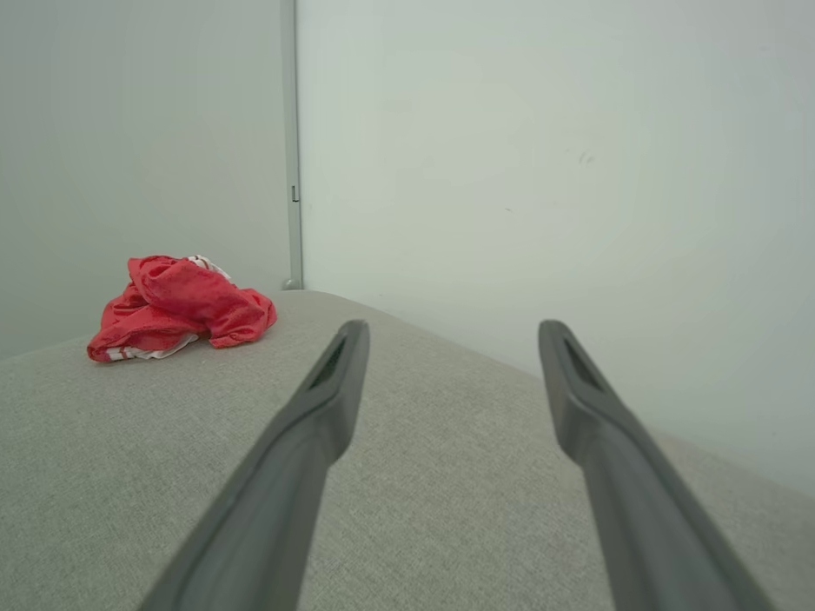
Could a parallel gripper set to 50 mm close around the garment? Reply YES or NO.
Answer: NO
How far does the camera sit from the garment (mm)? No need to be exact.
Answer: 431 mm
